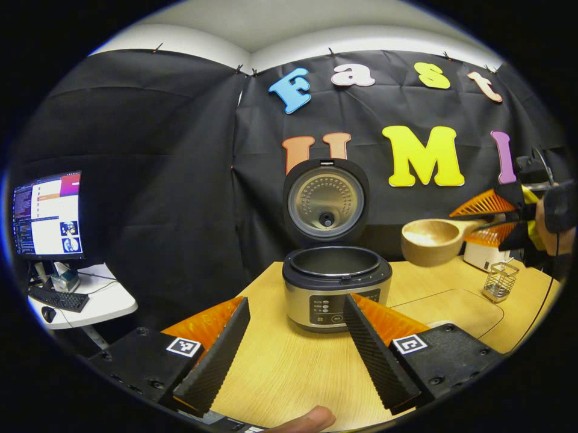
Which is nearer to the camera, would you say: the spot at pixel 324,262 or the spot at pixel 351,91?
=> The spot at pixel 324,262.
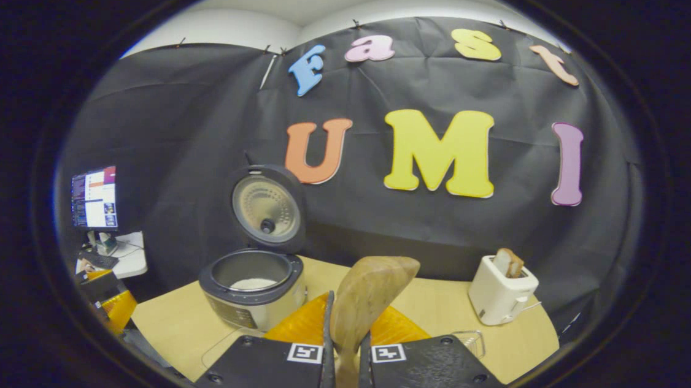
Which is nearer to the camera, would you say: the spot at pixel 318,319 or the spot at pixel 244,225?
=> The spot at pixel 318,319.
